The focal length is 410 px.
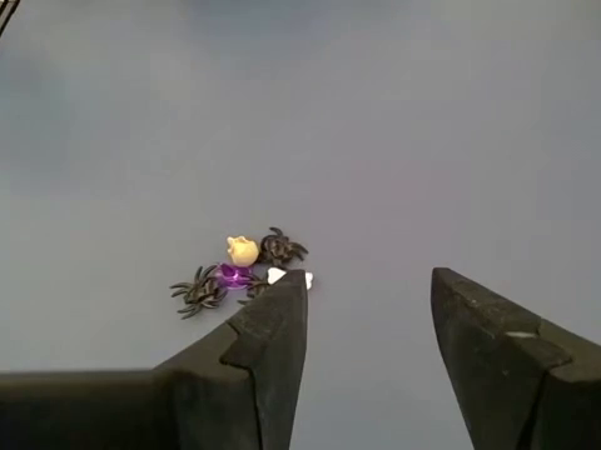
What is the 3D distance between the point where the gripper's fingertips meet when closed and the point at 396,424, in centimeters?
11.9

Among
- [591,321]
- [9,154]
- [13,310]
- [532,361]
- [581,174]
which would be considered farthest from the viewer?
[9,154]

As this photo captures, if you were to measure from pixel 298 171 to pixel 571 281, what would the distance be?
172mm

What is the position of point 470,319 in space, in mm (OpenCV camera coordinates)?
(34, 19, 79)

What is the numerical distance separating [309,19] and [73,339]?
289 mm

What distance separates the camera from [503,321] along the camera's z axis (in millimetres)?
70

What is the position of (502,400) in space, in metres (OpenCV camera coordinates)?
(0.035, 0.031, 0.068)

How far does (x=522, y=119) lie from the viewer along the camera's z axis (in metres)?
0.256

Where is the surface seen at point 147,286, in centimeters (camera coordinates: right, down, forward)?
(-9.2, 3.7, 25.1)

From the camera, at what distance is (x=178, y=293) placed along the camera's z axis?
24.5 cm

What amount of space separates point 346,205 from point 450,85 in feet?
0.389

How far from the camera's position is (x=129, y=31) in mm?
370

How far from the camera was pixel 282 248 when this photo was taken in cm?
24.3

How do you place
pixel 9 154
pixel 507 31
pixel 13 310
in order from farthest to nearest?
pixel 9 154 > pixel 507 31 > pixel 13 310

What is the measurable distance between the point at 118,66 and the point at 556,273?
36.0 cm

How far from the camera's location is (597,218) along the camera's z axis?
8.59 inches

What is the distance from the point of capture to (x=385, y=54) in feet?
0.993

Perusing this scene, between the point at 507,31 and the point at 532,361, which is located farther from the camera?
the point at 507,31

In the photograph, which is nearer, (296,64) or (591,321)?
(591,321)

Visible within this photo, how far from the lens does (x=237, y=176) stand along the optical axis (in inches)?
10.87

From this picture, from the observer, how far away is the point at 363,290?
22.5cm

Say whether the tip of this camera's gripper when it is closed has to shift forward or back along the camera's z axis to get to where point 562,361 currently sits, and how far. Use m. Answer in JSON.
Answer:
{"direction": "back", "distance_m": 0.051}

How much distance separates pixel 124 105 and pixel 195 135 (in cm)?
7.4

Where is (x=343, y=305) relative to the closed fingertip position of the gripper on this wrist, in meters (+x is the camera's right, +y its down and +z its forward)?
(0.005, 0.026, 0.116)

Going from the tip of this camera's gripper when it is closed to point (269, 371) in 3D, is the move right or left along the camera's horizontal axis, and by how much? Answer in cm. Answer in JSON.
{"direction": "left", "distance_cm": 2.4}

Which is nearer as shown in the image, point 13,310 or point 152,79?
point 13,310

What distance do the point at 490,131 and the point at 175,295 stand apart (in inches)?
8.73
